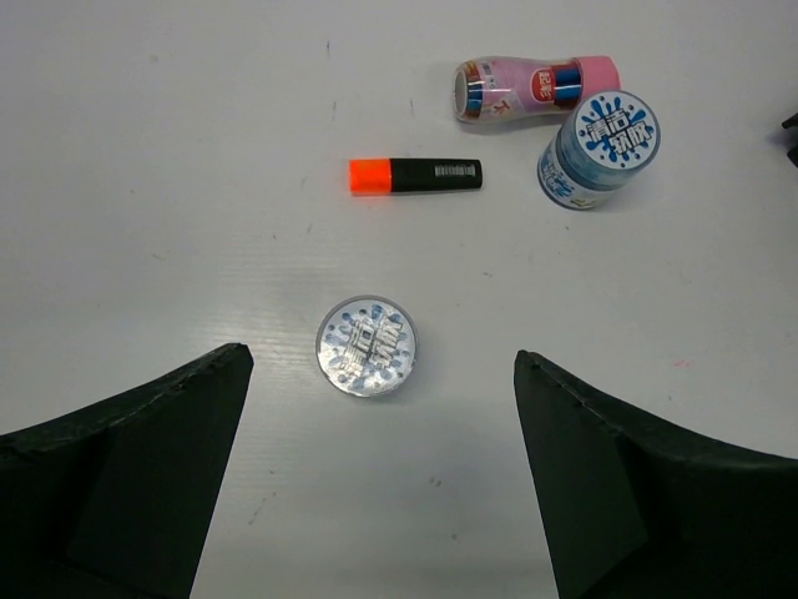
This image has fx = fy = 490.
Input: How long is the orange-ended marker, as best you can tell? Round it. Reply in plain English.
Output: The longest side of the orange-ended marker is approximately 0.10 metres.
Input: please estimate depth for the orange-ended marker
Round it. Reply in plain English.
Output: The distance from the camera to the orange-ended marker is 0.37 metres.
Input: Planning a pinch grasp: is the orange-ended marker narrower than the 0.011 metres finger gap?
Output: no
